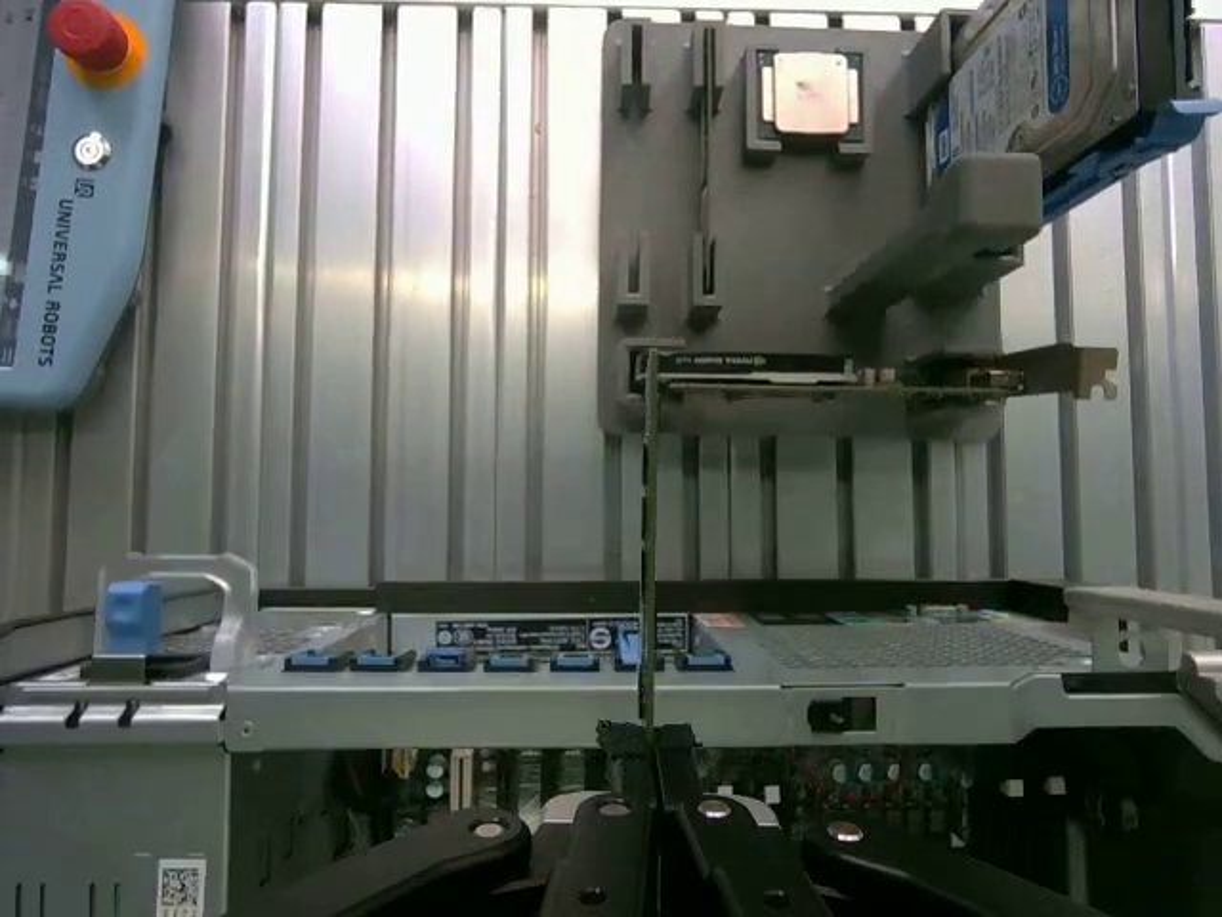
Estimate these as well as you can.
<question>Would the square silver processor go between two walls 2 centimetres apart?</question>
<answer>no</answer>
<question>camera to the grey parts holder near x=757, y=237 distance pls
[cm]</question>
<answer>38.5</answer>
